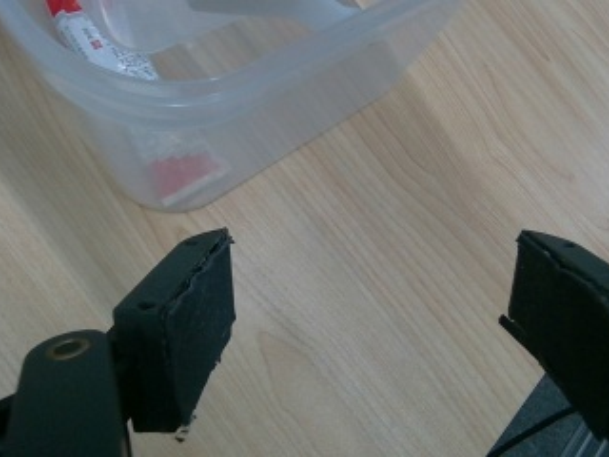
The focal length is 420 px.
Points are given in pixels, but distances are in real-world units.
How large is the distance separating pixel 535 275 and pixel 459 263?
0.477ft

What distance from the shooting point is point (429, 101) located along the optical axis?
9.92 inches

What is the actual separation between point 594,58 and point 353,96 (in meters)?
0.225

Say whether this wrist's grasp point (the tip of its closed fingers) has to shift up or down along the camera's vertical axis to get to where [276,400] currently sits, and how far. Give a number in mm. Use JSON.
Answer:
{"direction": "down", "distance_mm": 69}

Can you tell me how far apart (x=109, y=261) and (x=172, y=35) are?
11.9 centimetres

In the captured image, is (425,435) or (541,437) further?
(541,437)

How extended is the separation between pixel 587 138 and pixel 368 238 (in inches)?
7.78

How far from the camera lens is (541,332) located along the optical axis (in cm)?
8.4

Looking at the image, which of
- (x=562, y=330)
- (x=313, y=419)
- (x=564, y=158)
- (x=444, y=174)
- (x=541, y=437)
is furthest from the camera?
(x=541, y=437)

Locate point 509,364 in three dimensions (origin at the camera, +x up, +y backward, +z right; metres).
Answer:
(-0.074, -0.216, 0.112)

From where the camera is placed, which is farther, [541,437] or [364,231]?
[541,437]

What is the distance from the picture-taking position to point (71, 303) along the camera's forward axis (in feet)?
0.563

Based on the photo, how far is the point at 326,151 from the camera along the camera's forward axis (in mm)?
223

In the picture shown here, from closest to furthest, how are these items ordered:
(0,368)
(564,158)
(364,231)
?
(0,368)
(364,231)
(564,158)

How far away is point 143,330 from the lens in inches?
2.66

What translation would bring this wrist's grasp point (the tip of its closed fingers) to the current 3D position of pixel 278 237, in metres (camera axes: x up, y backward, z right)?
(0.002, -0.091, -0.029)

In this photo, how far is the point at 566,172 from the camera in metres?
0.268

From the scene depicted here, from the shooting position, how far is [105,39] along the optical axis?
7.40 inches

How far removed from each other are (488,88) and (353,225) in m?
0.146

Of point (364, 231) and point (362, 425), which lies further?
point (364, 231)

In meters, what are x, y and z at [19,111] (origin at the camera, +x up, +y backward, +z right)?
(0.051, -0.188, -0.122)

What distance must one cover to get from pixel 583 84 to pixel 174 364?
352mm

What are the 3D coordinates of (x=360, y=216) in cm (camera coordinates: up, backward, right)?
(0.7, -21.7, 3.0)

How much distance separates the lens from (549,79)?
0.947 ft

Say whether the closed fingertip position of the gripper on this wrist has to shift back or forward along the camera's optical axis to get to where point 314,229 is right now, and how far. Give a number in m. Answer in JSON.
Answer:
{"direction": "forward", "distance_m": 0.097}

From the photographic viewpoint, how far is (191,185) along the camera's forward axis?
0.190 m

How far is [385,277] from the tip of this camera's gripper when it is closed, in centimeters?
10.5
